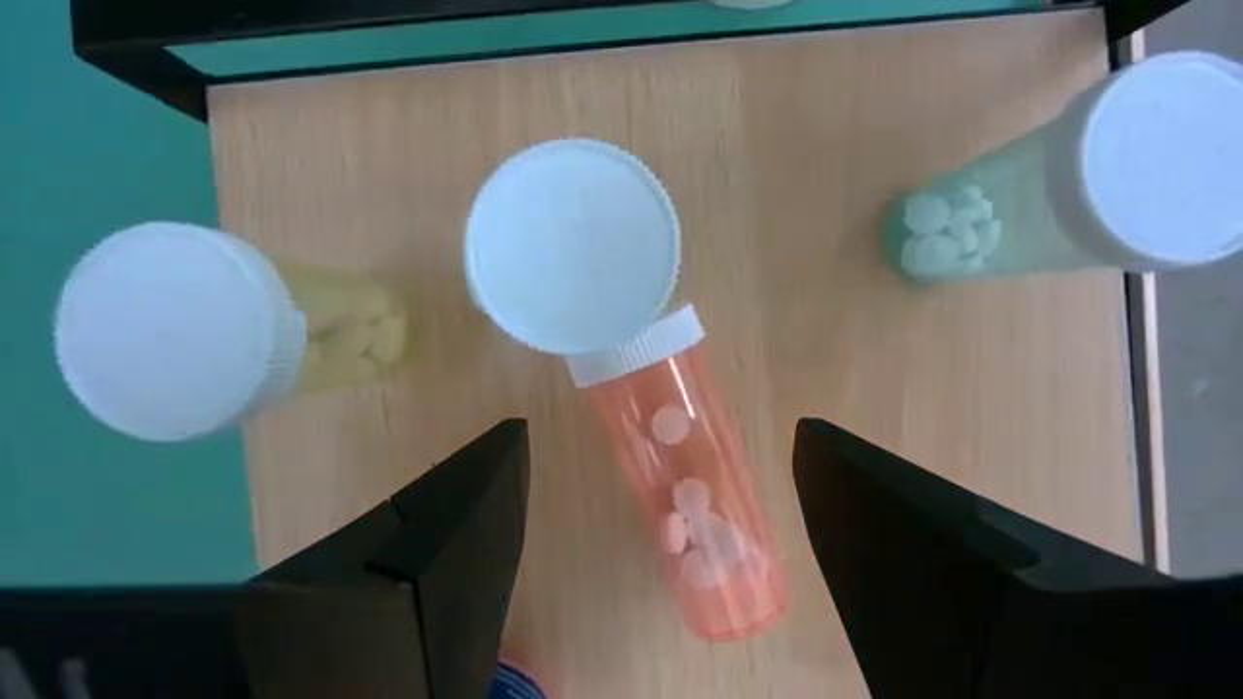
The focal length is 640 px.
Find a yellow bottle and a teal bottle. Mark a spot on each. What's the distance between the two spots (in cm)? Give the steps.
Yellow bottle: at (185, 332), depth ≈ 7.4 cm
Teal bottle: at (1088, 185), depth ≈ 7.8 cm
Offset in the image plane ≈ 11.1 cm
Depth offset = 7.8 - 7.4 = 0.4 cm
Straight-line distance = sqrt(offset in the image plane^2 + depth offset^2) = sqrt(11.1^2 + 0.4^2) = 11.1 cm
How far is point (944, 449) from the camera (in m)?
0.14
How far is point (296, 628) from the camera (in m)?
0.04
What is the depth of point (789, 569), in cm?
13.9
